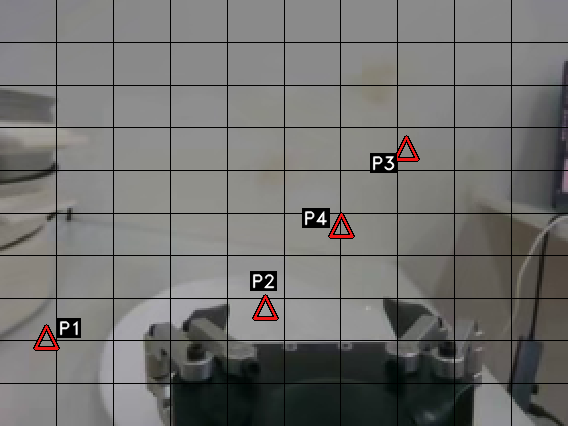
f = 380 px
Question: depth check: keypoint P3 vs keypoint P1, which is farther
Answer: keypoint P3

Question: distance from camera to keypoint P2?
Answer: roughly 0.47m

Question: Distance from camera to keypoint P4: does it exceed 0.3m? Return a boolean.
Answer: true

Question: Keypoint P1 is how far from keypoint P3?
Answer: roughly 0.60m

